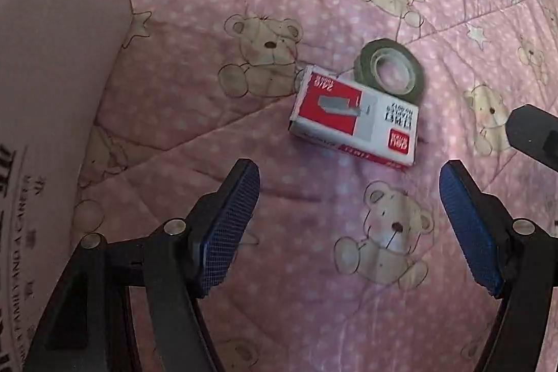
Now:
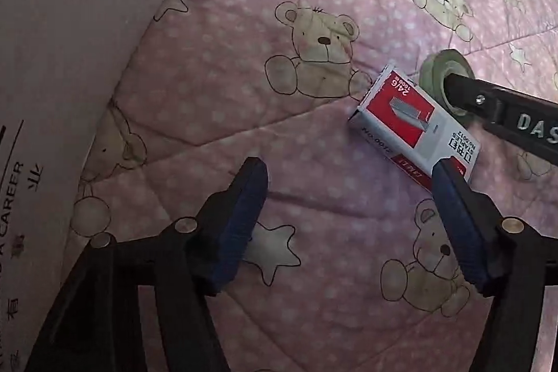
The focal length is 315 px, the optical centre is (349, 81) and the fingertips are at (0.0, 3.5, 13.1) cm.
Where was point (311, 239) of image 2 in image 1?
[268, 221]
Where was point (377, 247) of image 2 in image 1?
[329, 226]
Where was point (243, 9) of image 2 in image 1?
[195, 28]
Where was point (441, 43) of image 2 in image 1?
[387, 31]
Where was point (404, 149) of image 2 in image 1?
[343, 139]
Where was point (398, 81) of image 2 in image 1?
[321, 79]
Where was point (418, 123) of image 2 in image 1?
[350, 111]
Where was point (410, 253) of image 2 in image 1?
[361, 231]
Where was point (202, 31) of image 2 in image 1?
[163, 52]
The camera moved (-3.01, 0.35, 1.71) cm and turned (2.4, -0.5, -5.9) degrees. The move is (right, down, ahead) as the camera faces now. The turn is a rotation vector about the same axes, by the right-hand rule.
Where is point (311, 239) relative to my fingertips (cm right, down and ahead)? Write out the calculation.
Same point in image 1: (268, 221)
Lens distortion: too large to triangulate
Estimated depth ≈ 11.9 cm
Right of the camera ≈ -1.6 cm
Down from the camera ≈ 6.6 cm
From the fingertips = (right, down, depth) - fingertips = (-1.6, 6.6, 11.9) - (0.0, 3.5, 13.1) = (-1.6, 3.1, -1.2) cm
Between the fingers? no
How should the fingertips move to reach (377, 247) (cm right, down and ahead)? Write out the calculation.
Same point in image 1: (329, 226)
Lens distortion: too large to triangulate
Estimated depth ≈ 12.9 cm
Right of the camera ≈ 1.3 cm
Down from the camera ≈ 7.6 cm
From the fingertips = (right, down, depth) - fingertips = (1.3, 7.6, 12.9) - (0.0, 3.5, 13.1) = (1.3, 4.1, -0.2) cm
Between the fingers? no
